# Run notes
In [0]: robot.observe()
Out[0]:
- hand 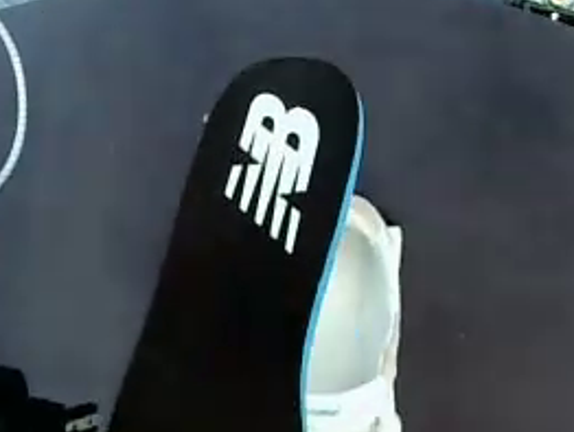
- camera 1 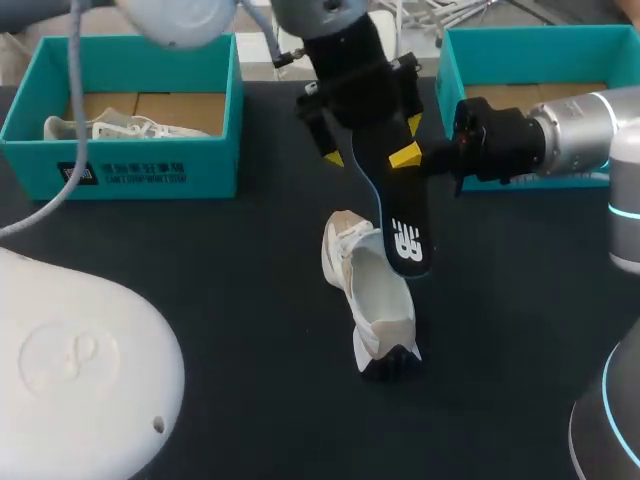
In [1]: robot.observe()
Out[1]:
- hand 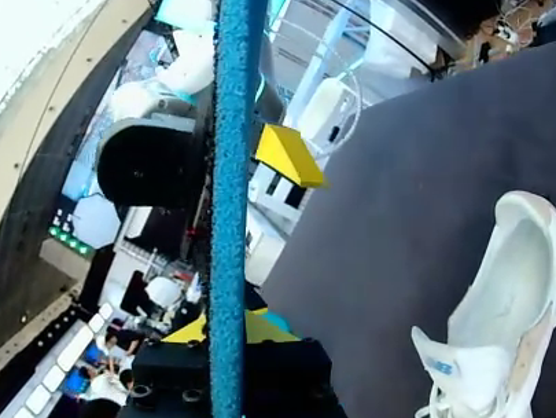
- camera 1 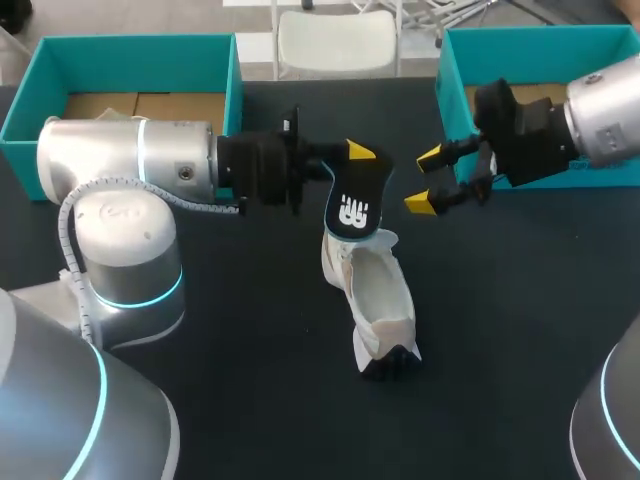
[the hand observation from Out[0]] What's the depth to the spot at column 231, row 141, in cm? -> 17.1 centimetres.
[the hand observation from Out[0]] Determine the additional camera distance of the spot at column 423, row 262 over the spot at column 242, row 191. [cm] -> 24.3 centimetres.
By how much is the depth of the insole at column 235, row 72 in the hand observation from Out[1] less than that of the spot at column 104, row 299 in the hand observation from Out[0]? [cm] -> 41.3 centimetres.
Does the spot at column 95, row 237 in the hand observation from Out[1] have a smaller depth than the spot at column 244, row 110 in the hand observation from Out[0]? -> No.
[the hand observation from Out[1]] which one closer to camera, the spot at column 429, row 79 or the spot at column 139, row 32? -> The spot at column 429, row 79.
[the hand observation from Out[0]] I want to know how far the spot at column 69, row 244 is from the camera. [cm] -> 48.8 centimetres.
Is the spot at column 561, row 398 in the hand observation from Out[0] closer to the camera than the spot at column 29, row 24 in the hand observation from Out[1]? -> Yes.
